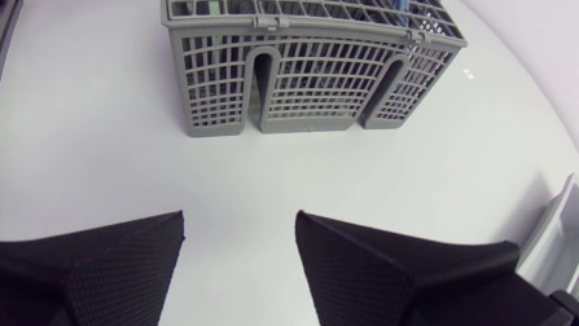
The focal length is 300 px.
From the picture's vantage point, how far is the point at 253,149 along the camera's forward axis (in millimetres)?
243

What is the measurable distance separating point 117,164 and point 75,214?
55mm

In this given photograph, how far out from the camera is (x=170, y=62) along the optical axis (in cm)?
27.2

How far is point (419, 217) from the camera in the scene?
24.5cm

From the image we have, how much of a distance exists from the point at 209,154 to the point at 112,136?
3.52 inches

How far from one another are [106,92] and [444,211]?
34.7cm

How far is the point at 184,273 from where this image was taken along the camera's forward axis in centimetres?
18.7

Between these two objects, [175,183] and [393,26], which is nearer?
[393,26]

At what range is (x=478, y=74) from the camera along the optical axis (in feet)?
1.260

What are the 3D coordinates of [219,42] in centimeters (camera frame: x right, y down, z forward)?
(-3.9, -6.9, 15.5)

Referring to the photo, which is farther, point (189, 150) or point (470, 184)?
point (470, 184)

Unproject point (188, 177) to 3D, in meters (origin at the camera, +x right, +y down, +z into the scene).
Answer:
(-0.078, 0.012, 0.220)

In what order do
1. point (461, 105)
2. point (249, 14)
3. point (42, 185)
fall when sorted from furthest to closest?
point (461, 105) → point (42, 185) → point (249, 14)

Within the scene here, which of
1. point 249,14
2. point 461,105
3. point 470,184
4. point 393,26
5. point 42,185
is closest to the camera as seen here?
point 249,14

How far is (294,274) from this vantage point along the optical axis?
0.204 meters

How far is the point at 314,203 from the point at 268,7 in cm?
14.8

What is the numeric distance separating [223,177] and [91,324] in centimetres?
18.6

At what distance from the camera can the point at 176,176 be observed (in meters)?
0.219

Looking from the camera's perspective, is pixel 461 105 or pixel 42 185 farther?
pixel 461 105

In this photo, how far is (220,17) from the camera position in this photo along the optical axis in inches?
5.45

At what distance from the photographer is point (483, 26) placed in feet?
1.617

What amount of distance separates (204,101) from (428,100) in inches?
10.21

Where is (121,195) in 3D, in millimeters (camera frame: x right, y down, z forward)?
(-129, 28, 201)
